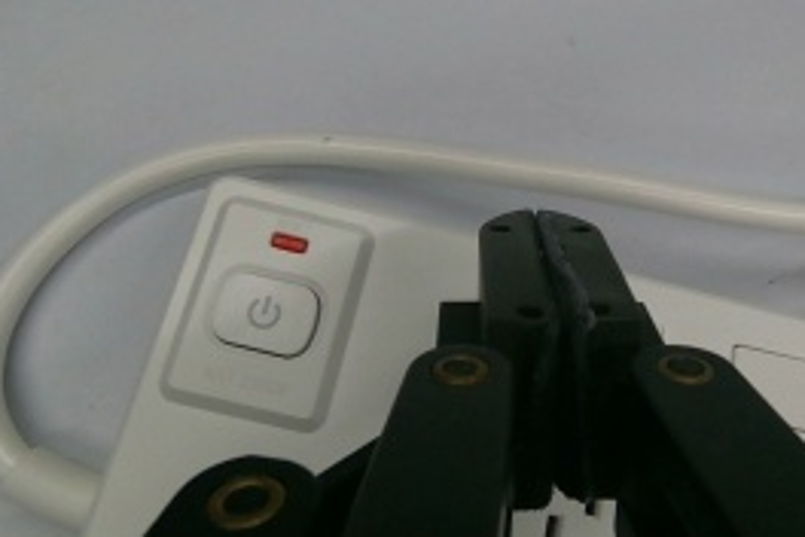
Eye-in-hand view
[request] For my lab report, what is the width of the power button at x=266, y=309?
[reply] 1.2 centimetres.
